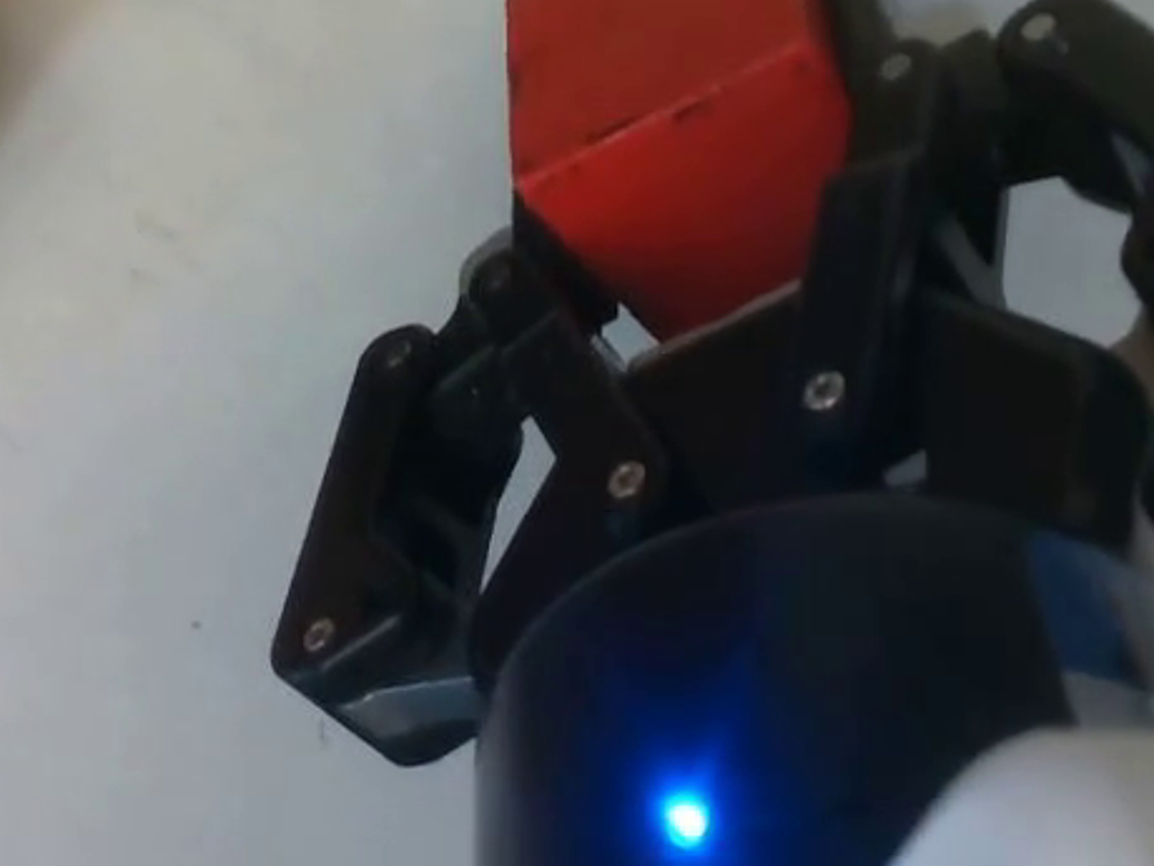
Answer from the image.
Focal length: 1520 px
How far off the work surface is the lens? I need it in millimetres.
around 281 mm
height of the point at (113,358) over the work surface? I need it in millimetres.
around 0 mm
